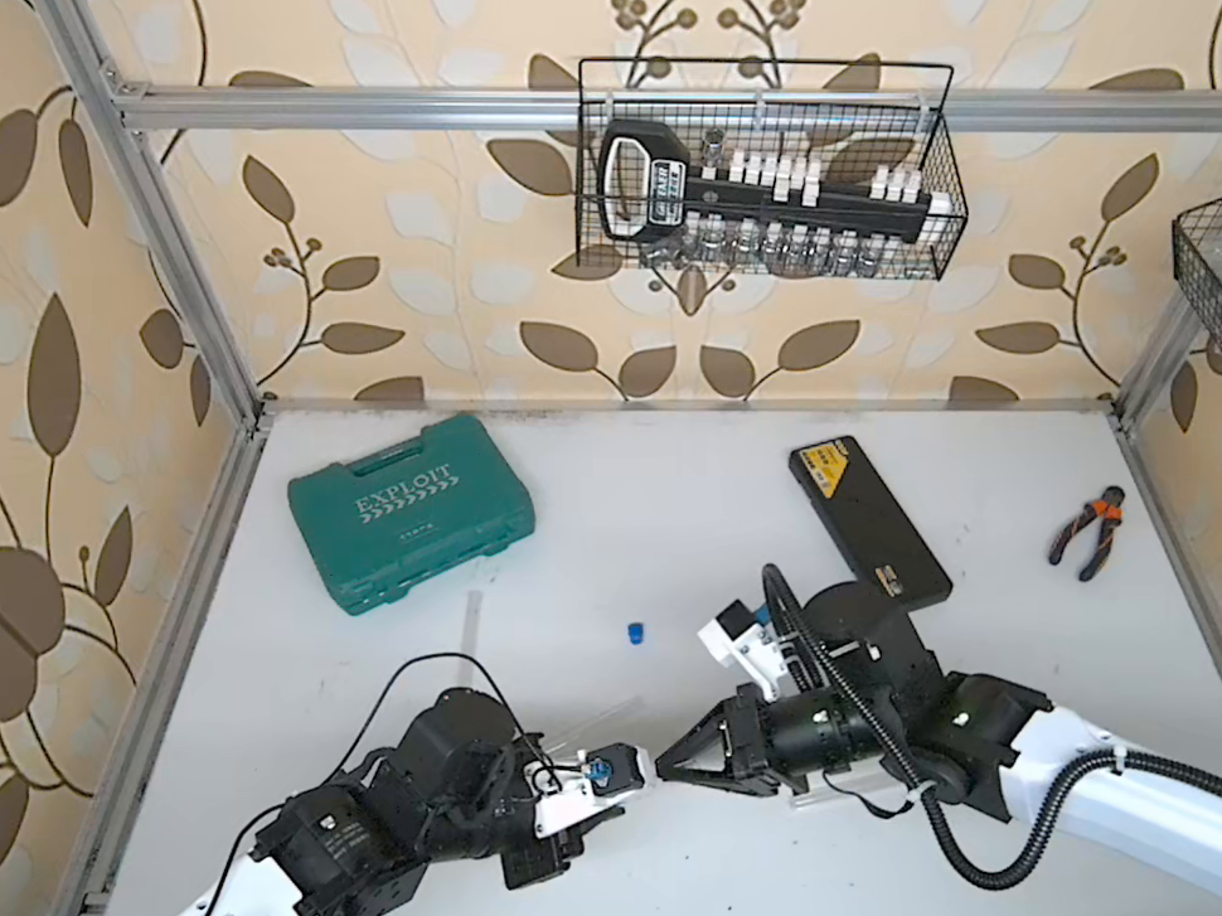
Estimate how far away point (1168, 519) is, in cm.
117.0
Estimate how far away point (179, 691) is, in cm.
98.0
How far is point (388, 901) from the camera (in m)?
0.567
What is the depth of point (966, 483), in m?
1.130
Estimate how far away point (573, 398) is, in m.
1.251
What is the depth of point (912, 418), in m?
1.221
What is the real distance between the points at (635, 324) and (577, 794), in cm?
67.2
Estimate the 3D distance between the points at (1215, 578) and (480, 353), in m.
0.946
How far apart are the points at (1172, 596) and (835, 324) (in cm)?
49.7
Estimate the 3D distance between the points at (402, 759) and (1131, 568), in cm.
87.3
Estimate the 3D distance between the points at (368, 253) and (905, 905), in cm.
89.3
